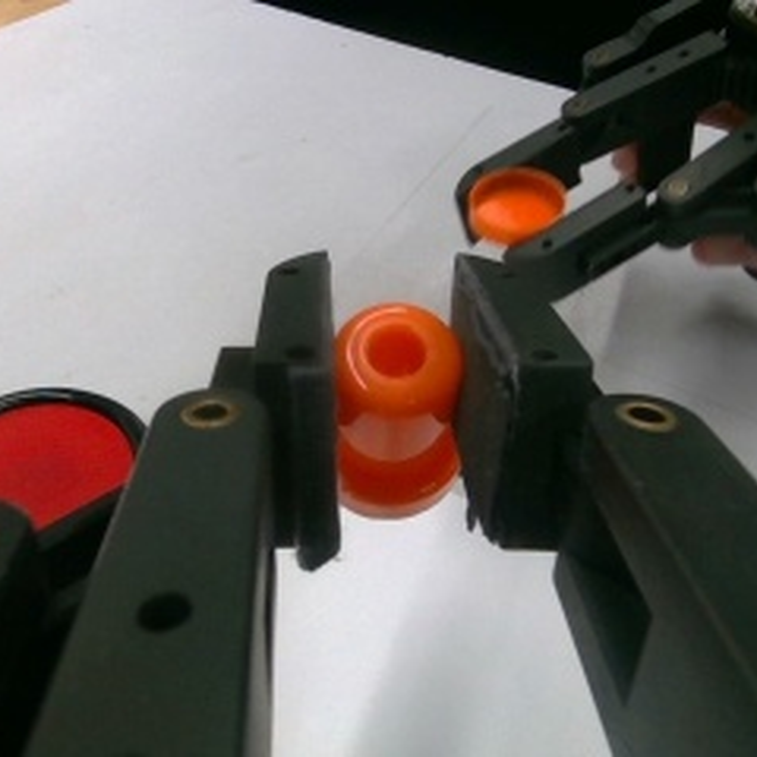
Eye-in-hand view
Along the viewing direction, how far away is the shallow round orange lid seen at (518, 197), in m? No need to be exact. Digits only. 0.20
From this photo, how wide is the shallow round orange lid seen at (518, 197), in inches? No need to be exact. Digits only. 1
